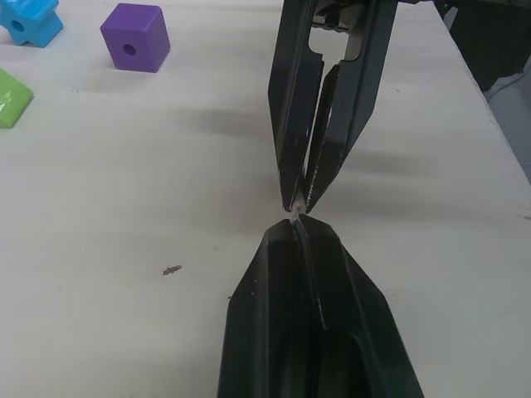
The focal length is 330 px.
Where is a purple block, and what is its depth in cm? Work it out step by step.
Location: (133, 31)
Opposite edges: (102, 34), (168, 40)
Size in pixels = sqrt((168 - 102)^2 + (40 - 34)^2) = 66 px
Real size: about 4.0 cm
Depth = focal length * real size / size in pixels = 330 * 4.0 / 66 = 20.0 cm
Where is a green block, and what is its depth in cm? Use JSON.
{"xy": [15, 95], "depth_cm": 18.1}
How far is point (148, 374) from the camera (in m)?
0.103
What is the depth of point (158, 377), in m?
0.103
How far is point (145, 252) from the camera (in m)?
0.129
